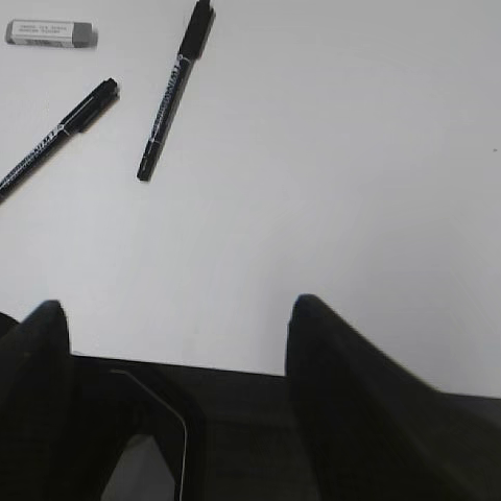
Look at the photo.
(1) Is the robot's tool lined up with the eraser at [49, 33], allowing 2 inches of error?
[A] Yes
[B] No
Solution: [B]
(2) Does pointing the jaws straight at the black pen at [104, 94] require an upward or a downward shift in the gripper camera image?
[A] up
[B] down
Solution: [A]
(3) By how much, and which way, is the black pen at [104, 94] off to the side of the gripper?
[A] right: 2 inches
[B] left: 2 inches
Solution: [B]
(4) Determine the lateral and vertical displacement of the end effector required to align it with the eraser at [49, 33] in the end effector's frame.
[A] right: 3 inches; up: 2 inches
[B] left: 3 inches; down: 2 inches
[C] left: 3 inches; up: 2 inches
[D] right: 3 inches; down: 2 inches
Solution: [C]
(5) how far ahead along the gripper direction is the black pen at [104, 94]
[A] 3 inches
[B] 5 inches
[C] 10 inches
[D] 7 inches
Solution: [C]
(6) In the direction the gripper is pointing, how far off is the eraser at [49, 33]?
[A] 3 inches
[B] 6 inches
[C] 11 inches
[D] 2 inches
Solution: [C]
